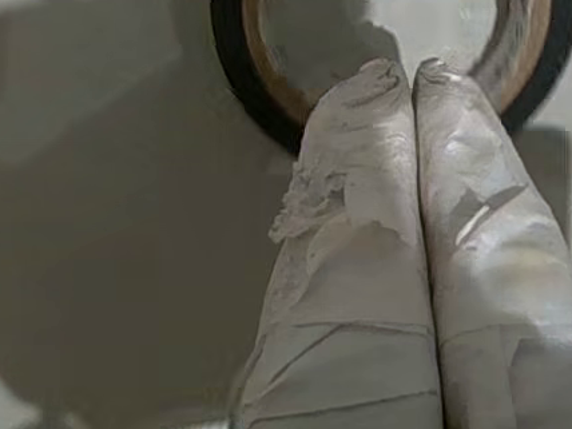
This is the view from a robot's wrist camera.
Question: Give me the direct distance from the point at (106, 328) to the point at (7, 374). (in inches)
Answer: roughly 2.2 inches

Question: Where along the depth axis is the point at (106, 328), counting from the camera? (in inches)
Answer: roughly 15.2 inches

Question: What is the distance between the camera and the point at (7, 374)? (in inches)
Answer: roughly 15.9 inches

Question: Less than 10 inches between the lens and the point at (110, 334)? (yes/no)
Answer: no

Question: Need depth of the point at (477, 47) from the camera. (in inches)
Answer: roughly 13.5 inches

